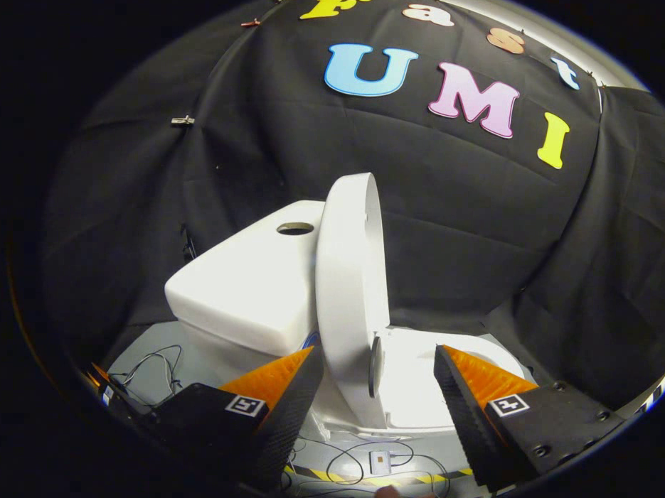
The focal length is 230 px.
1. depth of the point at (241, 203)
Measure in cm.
The camera is 88.7 cm from the point at (241, 203).
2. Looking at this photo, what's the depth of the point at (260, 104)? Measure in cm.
Approximately 67.6 cm.
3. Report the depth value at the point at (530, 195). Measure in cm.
Estimated at 68.9 cm.
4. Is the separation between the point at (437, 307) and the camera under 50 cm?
no
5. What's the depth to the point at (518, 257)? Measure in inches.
Roughly 32.8 in from the viewpoint.
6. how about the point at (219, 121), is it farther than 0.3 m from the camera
yes
